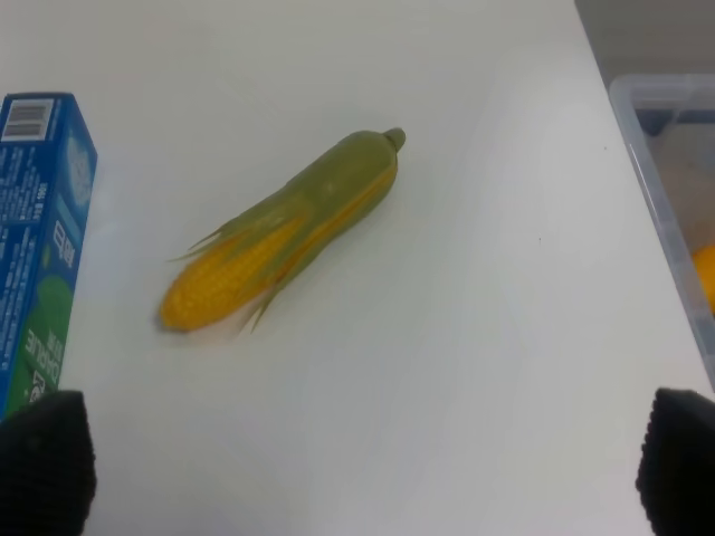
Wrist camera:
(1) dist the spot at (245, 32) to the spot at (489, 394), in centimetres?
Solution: 36.2 cm
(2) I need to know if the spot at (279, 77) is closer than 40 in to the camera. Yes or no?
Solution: yes
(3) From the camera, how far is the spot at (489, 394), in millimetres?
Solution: 394 mm.
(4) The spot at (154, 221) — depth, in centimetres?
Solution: It's roughly 45.3 cm from the lens.
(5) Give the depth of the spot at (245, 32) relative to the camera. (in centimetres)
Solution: The spot at (245, 32) sits about 56.3 cm away.
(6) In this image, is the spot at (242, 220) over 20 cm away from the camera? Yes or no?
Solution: yes
